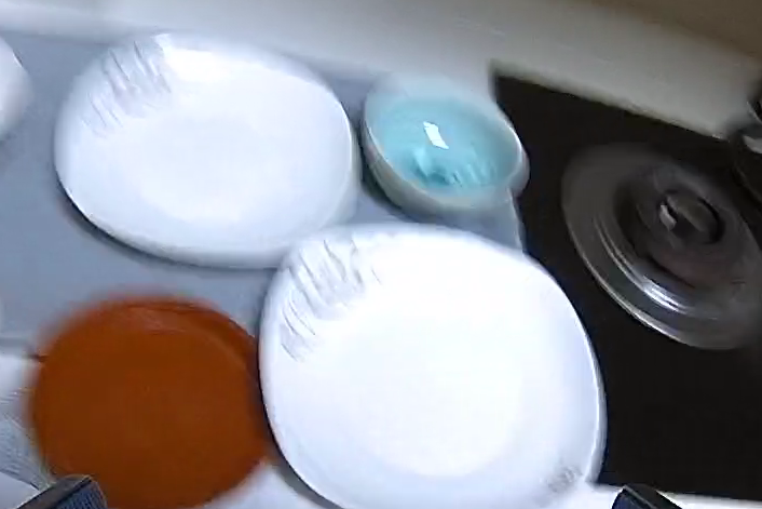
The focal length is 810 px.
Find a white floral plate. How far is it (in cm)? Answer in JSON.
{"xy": [430, 376], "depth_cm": 53.1}
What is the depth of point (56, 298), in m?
0.489
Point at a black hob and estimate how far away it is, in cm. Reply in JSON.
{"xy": [753, 420], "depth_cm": 58.3}
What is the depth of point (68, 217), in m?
0.524
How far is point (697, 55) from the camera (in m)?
0.797
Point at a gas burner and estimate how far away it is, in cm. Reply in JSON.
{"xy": [669, 244], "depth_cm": 61.5}
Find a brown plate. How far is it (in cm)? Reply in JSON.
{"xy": [148, 386], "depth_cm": 47.2}
